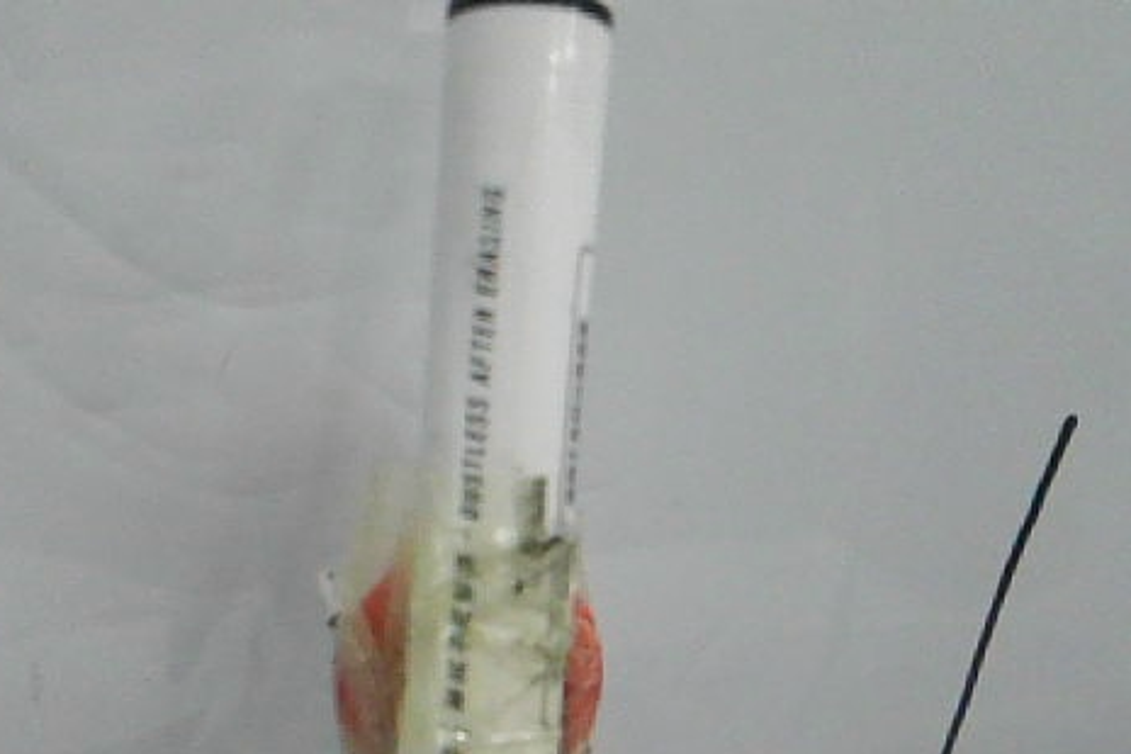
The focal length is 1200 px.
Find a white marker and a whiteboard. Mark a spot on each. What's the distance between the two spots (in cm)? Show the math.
White marker: at (490, 597), depth: about 11.6 cm
Whiteboard: at (64, 280), depth: about 13.5 cm
Gap in the image plane: about 5.9 cm
Depth gap = 13.5 - 11.6 = 1.9 cm
Straight-line distance = sqrt(gap in the image plane^2 + depth gap^2) = sqrt(5.9^2 + 1.9^2) = 6.2 cm
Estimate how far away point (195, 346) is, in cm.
14.3
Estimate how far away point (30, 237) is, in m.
0.132
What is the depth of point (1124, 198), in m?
0.186
